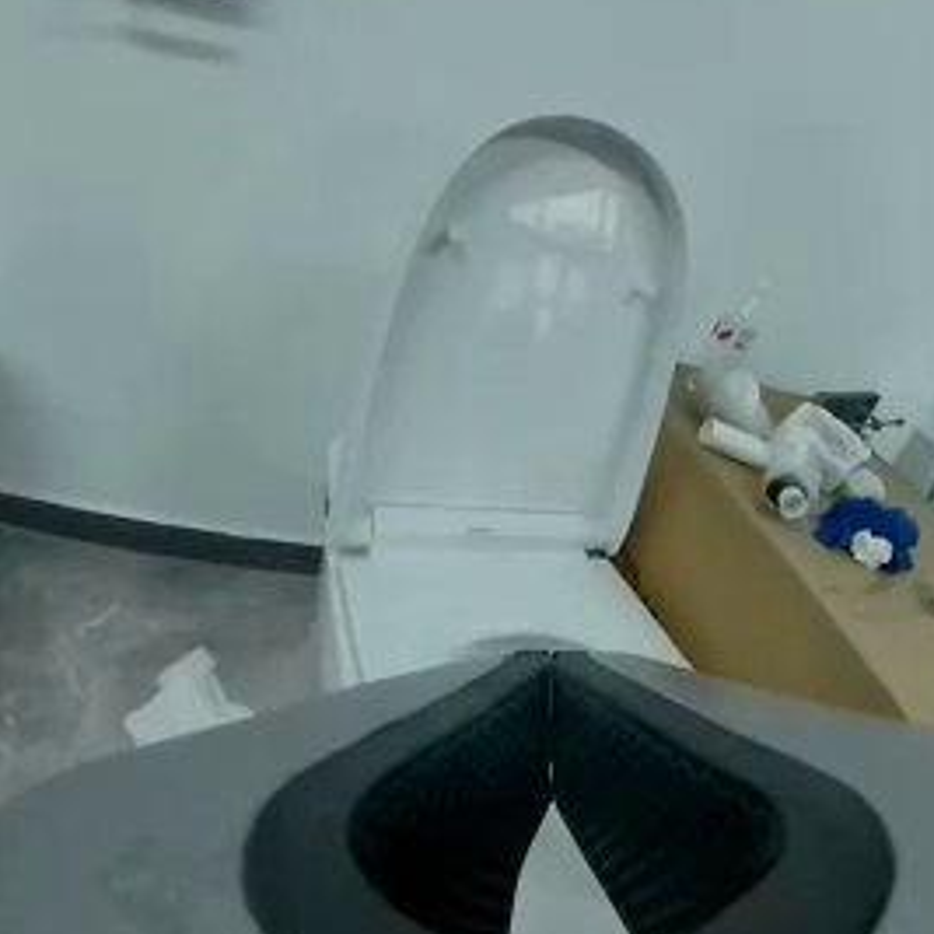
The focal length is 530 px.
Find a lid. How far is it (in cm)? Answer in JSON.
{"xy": [508, 414], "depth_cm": 63.7}
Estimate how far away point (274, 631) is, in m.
0.89
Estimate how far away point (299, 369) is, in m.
0.81
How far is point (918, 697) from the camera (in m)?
0.40
